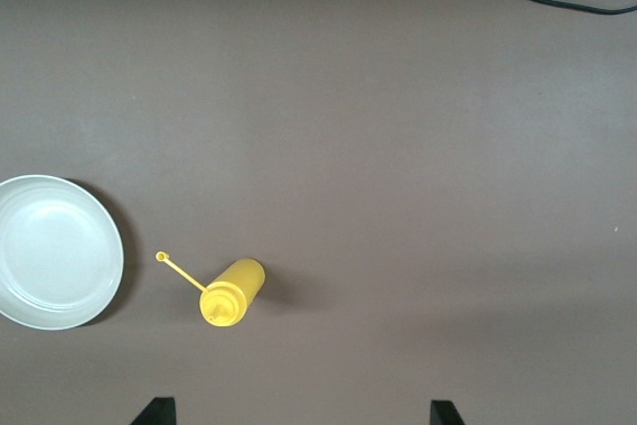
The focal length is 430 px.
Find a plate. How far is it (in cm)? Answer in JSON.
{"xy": [47, 241], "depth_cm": 56.2}
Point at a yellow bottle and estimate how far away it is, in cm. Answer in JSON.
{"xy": [226, 299], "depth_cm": 42.4}
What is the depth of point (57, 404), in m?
0.605
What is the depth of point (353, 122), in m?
0.548
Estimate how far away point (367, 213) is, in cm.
56.5
